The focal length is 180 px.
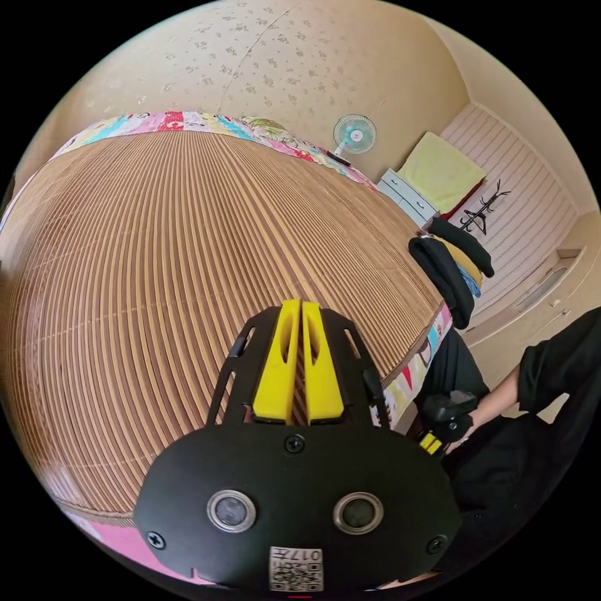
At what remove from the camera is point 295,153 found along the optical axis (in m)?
0.737

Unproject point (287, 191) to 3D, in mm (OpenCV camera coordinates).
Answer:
(-37, -262, 354)

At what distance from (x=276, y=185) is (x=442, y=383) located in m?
0.702

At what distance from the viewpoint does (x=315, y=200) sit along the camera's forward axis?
402 mm

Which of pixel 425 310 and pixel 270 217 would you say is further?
pixel 425 310

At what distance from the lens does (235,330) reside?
140mm

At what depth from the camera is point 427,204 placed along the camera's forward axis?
1.718 m

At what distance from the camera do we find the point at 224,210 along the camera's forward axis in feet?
0.713

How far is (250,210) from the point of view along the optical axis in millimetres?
245

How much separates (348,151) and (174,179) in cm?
174.6

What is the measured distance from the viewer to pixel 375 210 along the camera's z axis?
68.9cm

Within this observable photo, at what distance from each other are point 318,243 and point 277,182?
0.227 metres

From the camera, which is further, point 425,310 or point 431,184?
point 431,184

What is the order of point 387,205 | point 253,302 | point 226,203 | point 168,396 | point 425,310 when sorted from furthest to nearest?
point 387,205 > point 425,310 > point 226,203 > point 253,302 > point 168,396

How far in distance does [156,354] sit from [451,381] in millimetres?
657

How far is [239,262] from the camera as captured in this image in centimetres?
18.0

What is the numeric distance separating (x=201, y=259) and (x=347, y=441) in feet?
0.611

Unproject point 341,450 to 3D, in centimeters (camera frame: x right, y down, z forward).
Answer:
(1.2, 4.5, 4.4)

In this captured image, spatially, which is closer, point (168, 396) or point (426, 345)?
point (168, 396)

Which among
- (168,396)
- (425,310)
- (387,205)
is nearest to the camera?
(168,396)

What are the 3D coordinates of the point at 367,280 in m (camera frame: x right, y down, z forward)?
(0.110, -0.045, 0.291)

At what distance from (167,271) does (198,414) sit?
0.126 metres

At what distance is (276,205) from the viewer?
290 millimetres
